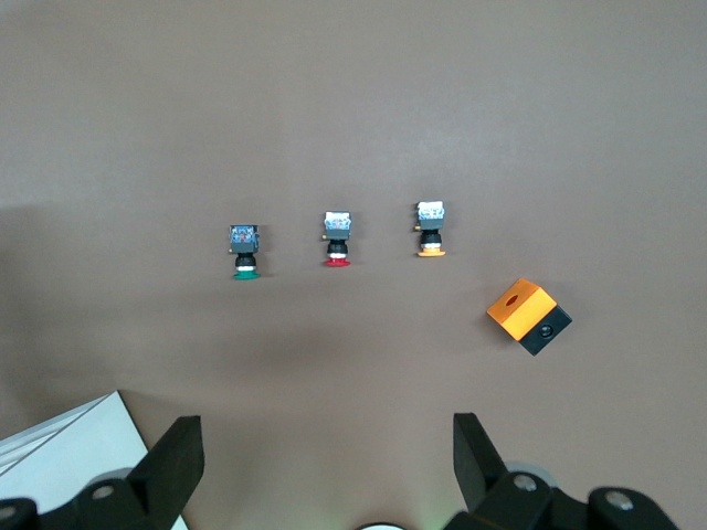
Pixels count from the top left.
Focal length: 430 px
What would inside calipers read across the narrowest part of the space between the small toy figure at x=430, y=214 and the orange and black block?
about 104 millimeters

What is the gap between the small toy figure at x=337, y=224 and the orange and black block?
about 209 millimeters

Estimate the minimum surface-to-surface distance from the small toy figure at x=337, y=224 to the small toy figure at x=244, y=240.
about 95 millimeters

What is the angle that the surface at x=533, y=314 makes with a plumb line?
about 86°

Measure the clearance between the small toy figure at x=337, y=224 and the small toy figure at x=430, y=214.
about 96 millimeters

